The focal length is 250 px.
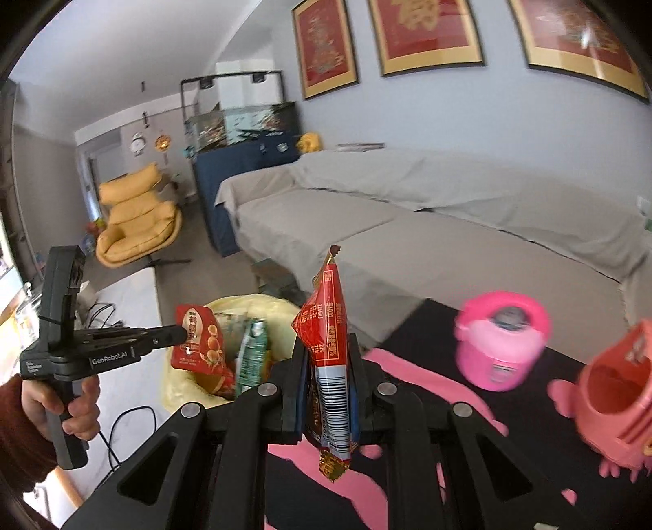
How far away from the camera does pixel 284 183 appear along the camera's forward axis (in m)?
1.835

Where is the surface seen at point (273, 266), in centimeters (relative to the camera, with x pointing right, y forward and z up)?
(-25.9, 125.0, 5.3)

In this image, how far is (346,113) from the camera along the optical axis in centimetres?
157.4

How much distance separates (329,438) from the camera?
0.277ft

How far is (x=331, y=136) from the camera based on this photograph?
5.926ft

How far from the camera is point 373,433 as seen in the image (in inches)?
2.55

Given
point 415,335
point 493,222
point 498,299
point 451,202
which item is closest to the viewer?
point 498,299

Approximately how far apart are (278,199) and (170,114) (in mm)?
4627

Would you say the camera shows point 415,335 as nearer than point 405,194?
Yes

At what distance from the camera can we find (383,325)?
74.8cm

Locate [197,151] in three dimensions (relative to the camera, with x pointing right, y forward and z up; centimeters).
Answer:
(-103.4, 166.5, 101.7)

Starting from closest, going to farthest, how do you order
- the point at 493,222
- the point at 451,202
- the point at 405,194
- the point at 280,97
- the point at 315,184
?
the point at 493,222 → the point at 451,202 → the point at 405,194 → the point at 315,184 → the point at 280,97

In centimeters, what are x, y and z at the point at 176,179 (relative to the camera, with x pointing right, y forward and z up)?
(-246.9, 340.7, 161.0)

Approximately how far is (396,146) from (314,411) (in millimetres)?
1636

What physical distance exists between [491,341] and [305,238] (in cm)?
86.7

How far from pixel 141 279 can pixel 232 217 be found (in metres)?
0.947

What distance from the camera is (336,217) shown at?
115.8 cm

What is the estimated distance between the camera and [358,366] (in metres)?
0.090

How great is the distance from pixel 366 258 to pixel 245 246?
4.079ft

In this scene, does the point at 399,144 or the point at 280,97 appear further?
the point at 280,97

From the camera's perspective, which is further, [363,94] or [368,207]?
[363,94]

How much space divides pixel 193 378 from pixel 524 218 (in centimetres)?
113.1

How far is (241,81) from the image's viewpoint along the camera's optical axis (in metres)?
2.627
